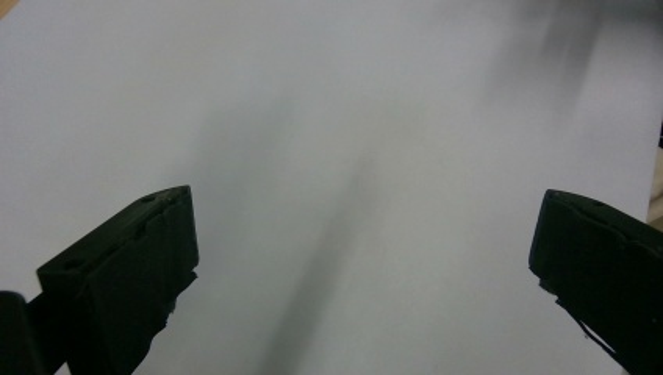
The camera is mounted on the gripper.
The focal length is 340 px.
1. So how far away from us is the point at (468, 342) in this picture? Roughly is fine.
208 mm
2. Compute the depth of the point at (271, 46) in camera coordinates. Roughly is fine.
264 mm
3. Measure the straight-line distance from the point at (468, 342) to the point at (250, 358). Roughly is fine.
133 mm
4. When you look at this photo, can you tell me which of the two, the point at (326, 67) or the point at (39, 253), is positioned farther away from the camera that took it?
The point at (326, 67)
